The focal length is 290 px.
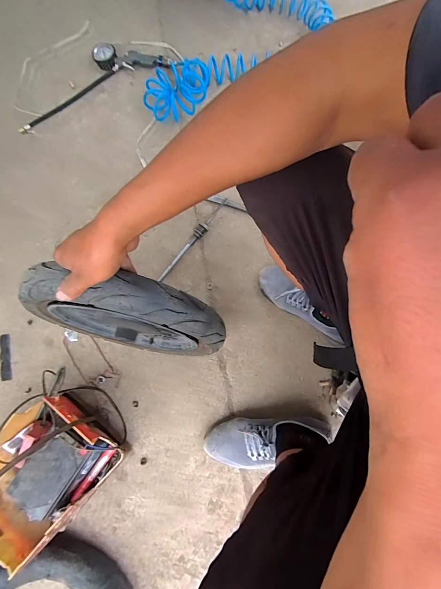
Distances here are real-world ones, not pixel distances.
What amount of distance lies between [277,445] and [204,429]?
7.50 inches

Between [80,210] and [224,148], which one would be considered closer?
[224,148]

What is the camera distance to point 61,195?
830mm

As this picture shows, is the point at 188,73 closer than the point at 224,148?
No

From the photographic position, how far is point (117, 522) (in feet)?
2.05

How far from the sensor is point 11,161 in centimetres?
84.6

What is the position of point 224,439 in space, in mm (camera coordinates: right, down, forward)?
(9, 310, 606)

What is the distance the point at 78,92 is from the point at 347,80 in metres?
0.95

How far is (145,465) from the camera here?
64.5cm

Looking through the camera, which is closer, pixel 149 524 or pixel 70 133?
pixel 149 524

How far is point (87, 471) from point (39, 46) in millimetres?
1189

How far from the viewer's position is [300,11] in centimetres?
83.2

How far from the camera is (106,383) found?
2.280 ft

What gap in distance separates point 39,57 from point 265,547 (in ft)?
4.07

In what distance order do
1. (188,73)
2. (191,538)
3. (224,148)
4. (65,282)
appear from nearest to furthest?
(224,148) → (65,282) → (191,538) → (188,73)

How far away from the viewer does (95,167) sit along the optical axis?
83.6 centimetres

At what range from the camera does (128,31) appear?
891 millimetres

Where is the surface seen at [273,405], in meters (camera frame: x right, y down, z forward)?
(0.124, 0.260, 0.660)

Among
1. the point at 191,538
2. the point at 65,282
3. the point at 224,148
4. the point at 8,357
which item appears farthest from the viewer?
the point at 8,357

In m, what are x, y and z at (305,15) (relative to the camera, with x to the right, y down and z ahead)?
(0.241, -0.786, 0.822)

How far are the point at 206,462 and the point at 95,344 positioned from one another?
0.38 metres

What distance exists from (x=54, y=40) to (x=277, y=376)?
1178 millimetres

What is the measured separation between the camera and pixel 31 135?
0.85 m
